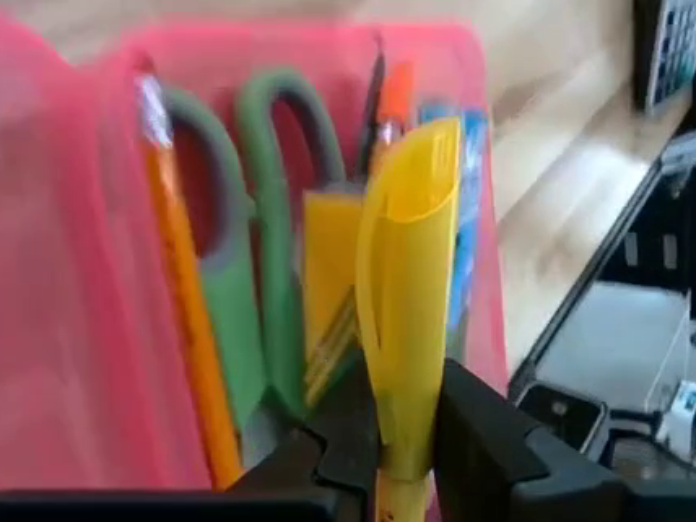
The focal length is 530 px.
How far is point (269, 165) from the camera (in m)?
0.15
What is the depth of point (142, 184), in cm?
13.6
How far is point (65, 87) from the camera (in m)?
0.12
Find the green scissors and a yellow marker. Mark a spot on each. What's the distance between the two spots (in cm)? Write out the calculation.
Green scissors: pixel (259, 348), depth ≈ 14.7 cm
Yellow marker: pixel (407, 228), depth ≈ 8.0 cm
Gap across the image ≈ 4.3 cm
Depth gap = 14.7 - 8.0 = 6.7 cm
Total distance = sqrt(gap across the image^2 + depth gap^2) = sqrt(4.3^2 + 6.7^2) = 8.0 cm
